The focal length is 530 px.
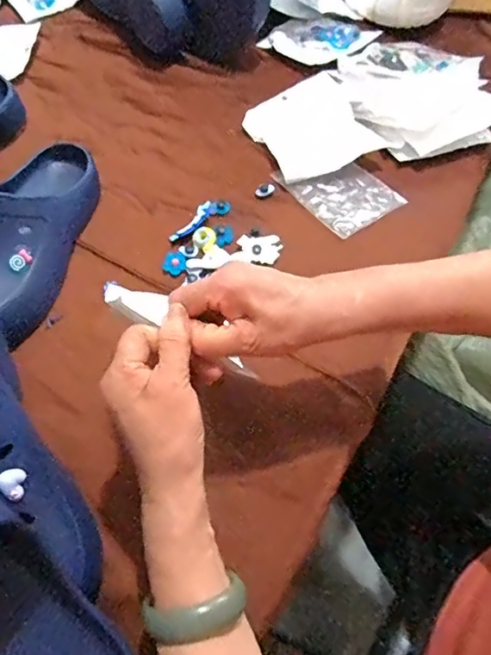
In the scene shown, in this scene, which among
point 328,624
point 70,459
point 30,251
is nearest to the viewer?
point 70,459

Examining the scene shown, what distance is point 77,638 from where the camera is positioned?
30.9 centimetres

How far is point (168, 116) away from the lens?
0.651 metres

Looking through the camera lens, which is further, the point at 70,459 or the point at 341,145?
the point at 341,145

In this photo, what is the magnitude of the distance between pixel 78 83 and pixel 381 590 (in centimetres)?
71.3

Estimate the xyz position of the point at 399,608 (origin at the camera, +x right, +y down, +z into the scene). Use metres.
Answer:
(0.146, 0.271, 0.550)

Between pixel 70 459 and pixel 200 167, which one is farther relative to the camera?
pixel 200 167

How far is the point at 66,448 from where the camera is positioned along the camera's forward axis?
434mm

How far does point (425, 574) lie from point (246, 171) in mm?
460

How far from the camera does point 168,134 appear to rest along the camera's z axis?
0.637m

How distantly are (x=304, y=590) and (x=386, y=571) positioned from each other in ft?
0.281

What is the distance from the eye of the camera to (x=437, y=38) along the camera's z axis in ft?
2.390

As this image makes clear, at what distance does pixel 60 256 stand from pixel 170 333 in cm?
22.3

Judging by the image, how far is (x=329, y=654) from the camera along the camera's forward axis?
52.6 centimetres

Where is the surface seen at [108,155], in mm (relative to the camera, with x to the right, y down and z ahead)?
(-167, -210, 611)

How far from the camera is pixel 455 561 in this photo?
0.563m

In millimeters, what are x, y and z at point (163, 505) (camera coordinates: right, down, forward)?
(-51, 106, 320)

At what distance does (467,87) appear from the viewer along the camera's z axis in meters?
0.629

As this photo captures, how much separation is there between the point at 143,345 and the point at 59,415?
16.1 centimetres

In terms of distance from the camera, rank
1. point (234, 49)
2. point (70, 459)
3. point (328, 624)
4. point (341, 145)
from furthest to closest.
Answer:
point (234, 49), point (341, 145), point (328, 624), point (70, 459)

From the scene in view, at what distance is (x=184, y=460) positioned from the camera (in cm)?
32.4

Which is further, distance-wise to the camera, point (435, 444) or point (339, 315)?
point (435, 444)

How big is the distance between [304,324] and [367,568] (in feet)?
1.127
